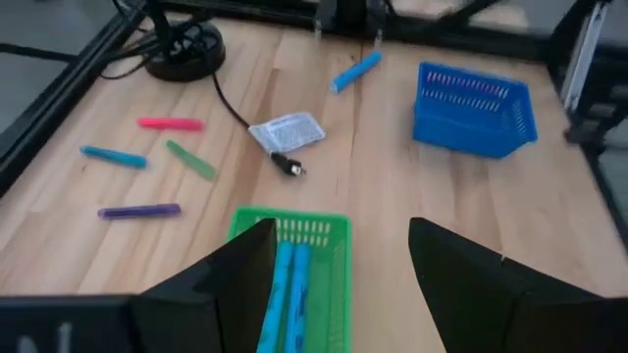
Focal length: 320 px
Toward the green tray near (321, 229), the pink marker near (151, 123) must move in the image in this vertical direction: down.
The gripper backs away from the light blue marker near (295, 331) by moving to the right.
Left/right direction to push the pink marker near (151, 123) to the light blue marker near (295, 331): right.
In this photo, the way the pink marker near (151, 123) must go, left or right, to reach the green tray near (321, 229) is right.
